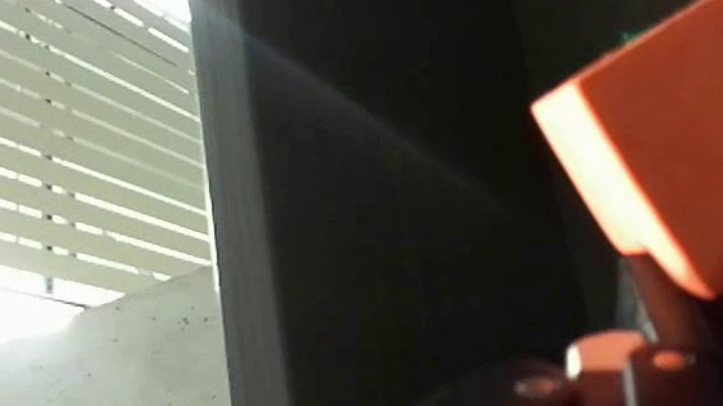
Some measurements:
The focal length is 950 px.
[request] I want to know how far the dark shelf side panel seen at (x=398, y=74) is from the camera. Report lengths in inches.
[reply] 18.8in.
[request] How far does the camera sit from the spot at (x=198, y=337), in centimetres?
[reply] 104.8cm.
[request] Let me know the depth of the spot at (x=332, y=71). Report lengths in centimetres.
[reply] 41.7cm.
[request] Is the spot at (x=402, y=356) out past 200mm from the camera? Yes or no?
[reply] Yes.
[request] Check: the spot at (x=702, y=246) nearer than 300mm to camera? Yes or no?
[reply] Yes.
